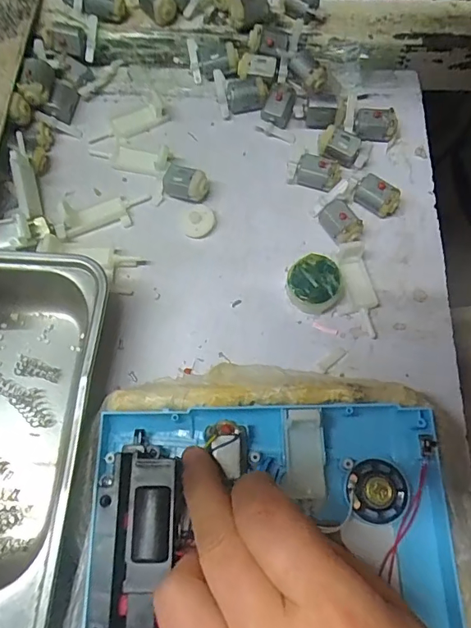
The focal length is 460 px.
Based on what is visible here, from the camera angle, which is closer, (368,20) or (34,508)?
(34,508)

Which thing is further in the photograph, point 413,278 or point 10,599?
point 413,278

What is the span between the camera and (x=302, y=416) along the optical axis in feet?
0.71

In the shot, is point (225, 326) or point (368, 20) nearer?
point (225, 326)

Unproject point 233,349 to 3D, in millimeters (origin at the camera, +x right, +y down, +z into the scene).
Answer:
(-1, 22, 280)

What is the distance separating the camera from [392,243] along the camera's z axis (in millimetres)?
304

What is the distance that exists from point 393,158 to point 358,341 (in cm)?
13.9

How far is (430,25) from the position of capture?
34.3cm

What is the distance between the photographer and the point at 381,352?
27.8 centimetres

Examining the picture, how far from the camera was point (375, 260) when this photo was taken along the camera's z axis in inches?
11.77

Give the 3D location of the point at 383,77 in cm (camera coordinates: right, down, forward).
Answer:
(11.1, -17.7, 34.3)

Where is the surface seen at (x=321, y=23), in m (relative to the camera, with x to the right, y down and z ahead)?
(0.064, -0.216, 0.340)

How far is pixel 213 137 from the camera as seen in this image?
1.080 feet

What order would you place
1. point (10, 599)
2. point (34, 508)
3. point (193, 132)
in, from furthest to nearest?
point (193, 132) > point (34, 508) > point (10, 599)

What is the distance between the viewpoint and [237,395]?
0.756 feet

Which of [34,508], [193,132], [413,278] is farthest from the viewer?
[193,132]

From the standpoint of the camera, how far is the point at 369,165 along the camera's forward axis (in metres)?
0.32

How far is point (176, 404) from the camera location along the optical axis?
0.23 meters

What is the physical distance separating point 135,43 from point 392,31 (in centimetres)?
19.3

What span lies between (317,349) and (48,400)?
0.525ft

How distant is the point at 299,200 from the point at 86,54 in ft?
0.63

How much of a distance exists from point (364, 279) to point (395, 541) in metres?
0.15

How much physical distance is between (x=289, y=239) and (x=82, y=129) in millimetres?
170
